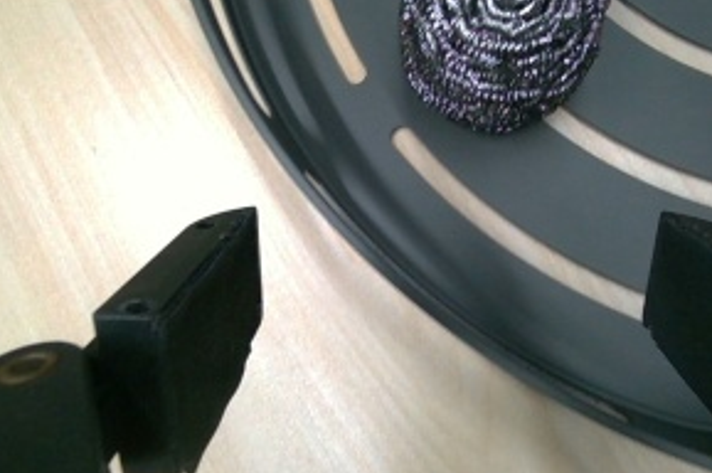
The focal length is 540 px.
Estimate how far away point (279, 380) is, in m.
0.175
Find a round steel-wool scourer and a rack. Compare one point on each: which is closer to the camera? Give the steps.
Round steel-wool scourer: pixel (501, 13), depth: about 13.9 cm
Rack: pixel (666, 112), depth: about 17.0 cm
Depths: 13.9 < 17.0
Closer: round steel-wool scourer
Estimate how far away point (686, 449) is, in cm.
14.0
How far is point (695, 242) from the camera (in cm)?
8.3
